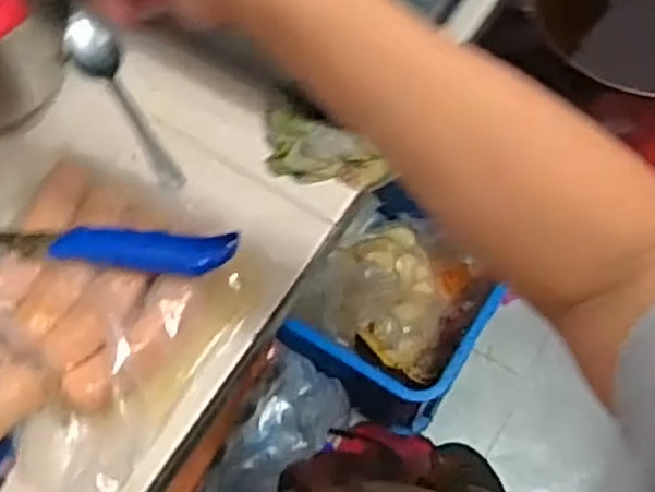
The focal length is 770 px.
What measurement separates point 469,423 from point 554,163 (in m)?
1.090

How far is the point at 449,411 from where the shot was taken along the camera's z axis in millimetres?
1350

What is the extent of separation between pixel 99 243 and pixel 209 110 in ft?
0.505

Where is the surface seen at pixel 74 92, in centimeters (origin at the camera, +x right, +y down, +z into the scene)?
(-20.1, -12.2, 60.6)

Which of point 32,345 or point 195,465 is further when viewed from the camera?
point 195,465

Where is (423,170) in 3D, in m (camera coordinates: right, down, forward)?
(0.041, -0.032, 0.327)

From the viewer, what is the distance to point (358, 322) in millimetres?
1241

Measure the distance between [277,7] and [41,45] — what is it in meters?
0.331

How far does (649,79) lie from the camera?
1.303 meters

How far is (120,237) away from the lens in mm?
513

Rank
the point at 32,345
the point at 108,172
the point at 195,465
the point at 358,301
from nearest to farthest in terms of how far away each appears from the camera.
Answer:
the point at 32,345 → the point at 108,172 → the point at 195,465 → the point at 358,301

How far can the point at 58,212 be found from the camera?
21.19 inches

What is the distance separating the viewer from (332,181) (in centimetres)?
57.4

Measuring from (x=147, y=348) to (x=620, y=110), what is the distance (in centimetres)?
74.6

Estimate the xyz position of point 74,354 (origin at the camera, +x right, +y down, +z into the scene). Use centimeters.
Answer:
(-16.5, 7.0, 50.2)

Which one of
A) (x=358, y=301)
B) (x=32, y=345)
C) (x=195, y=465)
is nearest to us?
(x=32, y=345)

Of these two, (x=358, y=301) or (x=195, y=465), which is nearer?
(x=195, y=465)

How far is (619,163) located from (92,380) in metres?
0.338

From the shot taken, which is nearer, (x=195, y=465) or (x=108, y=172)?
(x=108, y=172)

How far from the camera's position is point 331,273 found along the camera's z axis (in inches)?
48.24

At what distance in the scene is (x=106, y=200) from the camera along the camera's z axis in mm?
542

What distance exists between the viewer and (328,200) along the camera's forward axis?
0.575 m

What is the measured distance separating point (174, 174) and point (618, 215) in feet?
1.183
